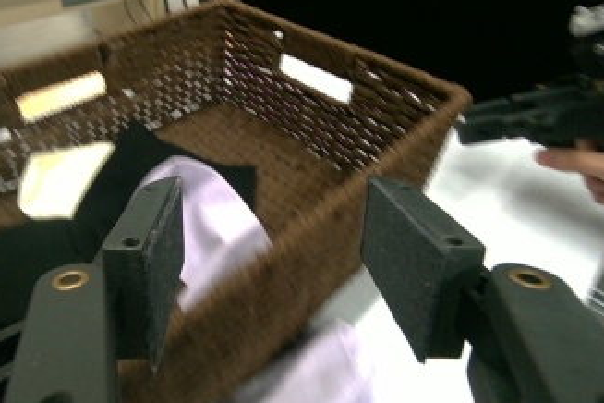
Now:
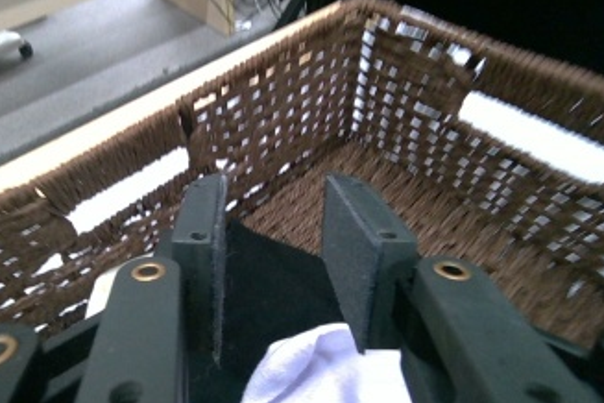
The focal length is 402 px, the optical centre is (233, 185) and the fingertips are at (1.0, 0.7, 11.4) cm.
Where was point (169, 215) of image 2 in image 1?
[86, 120]
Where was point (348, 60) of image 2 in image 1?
[218, 40]
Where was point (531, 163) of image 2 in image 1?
[317, 96]
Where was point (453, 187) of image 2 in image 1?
[284, 124]
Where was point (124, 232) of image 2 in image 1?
[54, 124]
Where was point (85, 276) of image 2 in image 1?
[23, 150]
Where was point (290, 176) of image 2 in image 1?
[180, 119]
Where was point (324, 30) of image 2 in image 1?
[199, 14]
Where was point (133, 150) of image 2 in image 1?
[67, 65]
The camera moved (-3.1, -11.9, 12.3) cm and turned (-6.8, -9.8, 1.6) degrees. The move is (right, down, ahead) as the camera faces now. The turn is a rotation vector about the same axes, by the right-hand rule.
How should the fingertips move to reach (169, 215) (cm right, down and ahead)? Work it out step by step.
Same point in image 1: (86, 120)
Lens distortion: small
Without the rotation = (86, 120) rotated by (6.8, 9.8, -1.6) degrees = (155, 77)
Shift in y = 77 − 215 = -138 px
Pixels from centre = 77 − 185 = -108 px
Depth = (focal length × move down − pixels from centre × move ahead) ÷ shift = (402 × (-11.9) − (-108) × 12.3) ÷ (-138) = (-4783.8 − (-1328.4)) ÷ (-138) = -3455.4 ÷ (-138) = 25.0 cm
Right of the camera = (x − centre x) × depth ÷ focal length = (169 − 233) × 25.0 ÷ 402 = -4.0 cm
Down from the camera = (y − centre y) × depth ÷ focal length = (215 − 185) × 25.0 ÷ 402 = 1.9 cm
Offset = (right, down, depth) − fingertips = (-4.0, 1.9, 25.0) − (1.0, 0.7, 11.4) = (-5.0, 1.2, 13.6) cm
Would the fingertips close on that exact spot? no
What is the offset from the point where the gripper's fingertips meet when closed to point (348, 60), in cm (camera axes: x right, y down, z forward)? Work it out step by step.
Same point in image 1: (218, 40)
Lens distortion: small
Without the rotation = (218, 40) rotated by (6.8, 9.8, -1.6) degrees = (283, -19)
Shift in y = -19 − 60 = -79 px
Pixels from centre = -19 − 185 = -204 px
Depth = (focal length × move down − pixels from centre × move ahead) ÷ shift = (402 × (-11.9) − (-204) × 12.3) ÷ (-79) = (-4783.8 − (-2509.2)) ÷ (-79) = -2274.6 ÷ (-79) = 28.8 cm
Right of the camera = (x − centre x) × depth ÷ focal length = (348 − 233) × 28.8 ÷ 402 = 8.2 cm
Down from the camera = (y − centre y) × depth ÷ focal length = (60 − 185) × 28.8 ÷ 402 = -9.0 cm
Offset = (right, down, depth) − fingertips = (8.2, -9.0, 28.8) − (1.0, 0.7, 11.4) = (7.2, -9.7, 17.4) cm
Would the fingertips close on that exact spot? no
